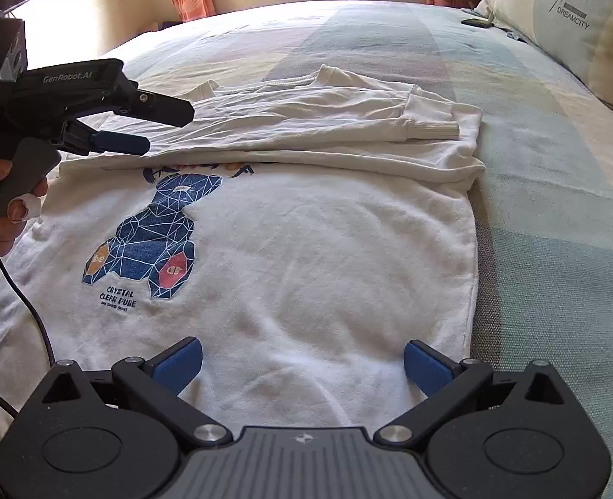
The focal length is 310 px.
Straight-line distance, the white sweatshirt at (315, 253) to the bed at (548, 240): 0.161 m.
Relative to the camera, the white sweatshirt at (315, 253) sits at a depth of 0.181 m.
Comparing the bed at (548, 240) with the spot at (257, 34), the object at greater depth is the spot at (257, 34).
